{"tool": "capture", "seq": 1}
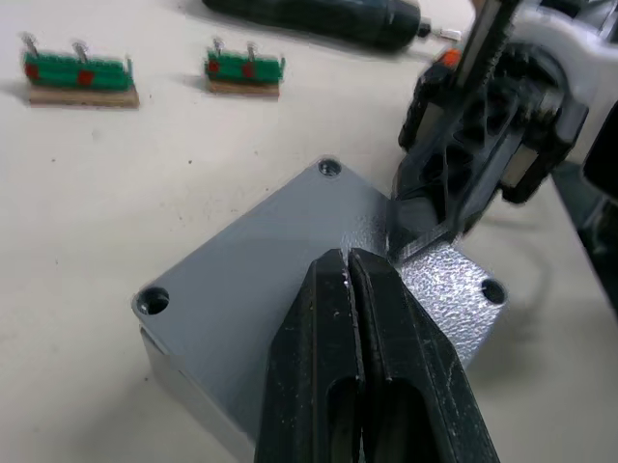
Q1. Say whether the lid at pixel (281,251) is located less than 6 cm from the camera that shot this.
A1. Nope.

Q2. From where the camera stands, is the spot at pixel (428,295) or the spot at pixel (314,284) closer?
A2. spot at pixel (314,284)

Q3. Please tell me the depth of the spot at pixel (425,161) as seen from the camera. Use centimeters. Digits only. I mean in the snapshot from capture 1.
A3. 12.7

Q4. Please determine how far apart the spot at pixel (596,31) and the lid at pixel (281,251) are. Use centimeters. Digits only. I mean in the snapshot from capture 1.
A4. 17.9

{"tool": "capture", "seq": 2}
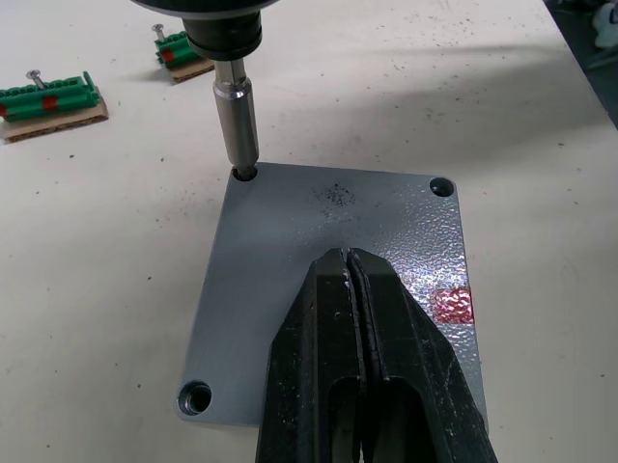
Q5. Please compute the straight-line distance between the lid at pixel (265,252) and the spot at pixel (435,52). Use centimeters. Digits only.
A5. 20.0

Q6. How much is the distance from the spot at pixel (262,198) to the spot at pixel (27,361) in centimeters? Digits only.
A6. 11.2

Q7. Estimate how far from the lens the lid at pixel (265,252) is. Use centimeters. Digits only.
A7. 10.3

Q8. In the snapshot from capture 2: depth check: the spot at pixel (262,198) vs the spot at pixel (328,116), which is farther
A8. spot at pixel (328,116)

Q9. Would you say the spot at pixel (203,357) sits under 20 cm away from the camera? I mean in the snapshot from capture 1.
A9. Yep.

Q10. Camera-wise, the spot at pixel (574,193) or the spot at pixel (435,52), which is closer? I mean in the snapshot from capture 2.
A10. spot at pixel (574,193)

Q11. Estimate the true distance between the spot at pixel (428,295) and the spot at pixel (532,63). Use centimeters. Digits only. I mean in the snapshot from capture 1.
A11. 9.6

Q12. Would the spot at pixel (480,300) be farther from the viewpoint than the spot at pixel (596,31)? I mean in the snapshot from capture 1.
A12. Nope.

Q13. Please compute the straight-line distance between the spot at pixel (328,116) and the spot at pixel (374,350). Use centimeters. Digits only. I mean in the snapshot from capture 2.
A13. 16.5

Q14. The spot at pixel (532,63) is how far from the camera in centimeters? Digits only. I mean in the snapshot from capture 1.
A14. 13.5

